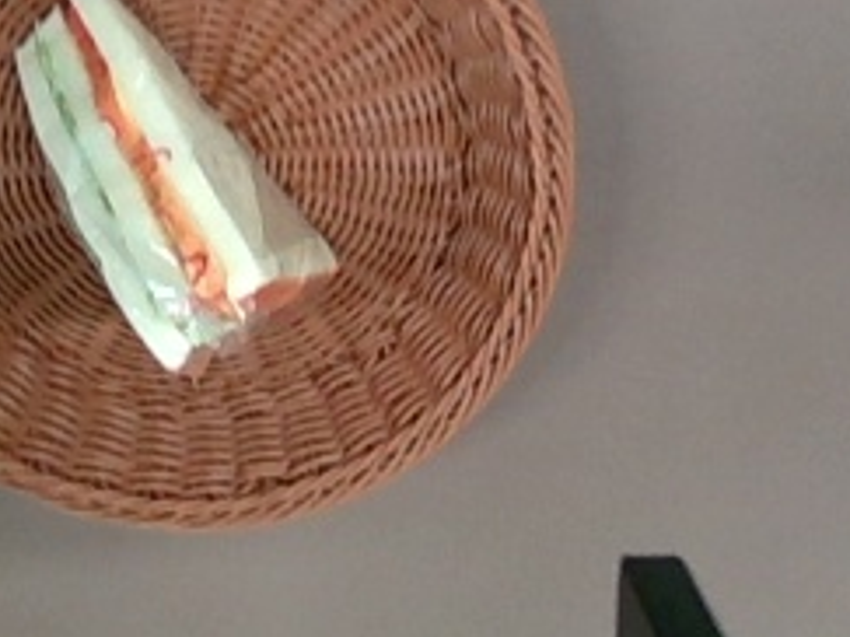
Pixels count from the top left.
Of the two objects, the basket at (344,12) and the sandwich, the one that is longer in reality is the basket.
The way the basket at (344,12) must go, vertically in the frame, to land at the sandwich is down.
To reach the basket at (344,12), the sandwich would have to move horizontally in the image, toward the right.
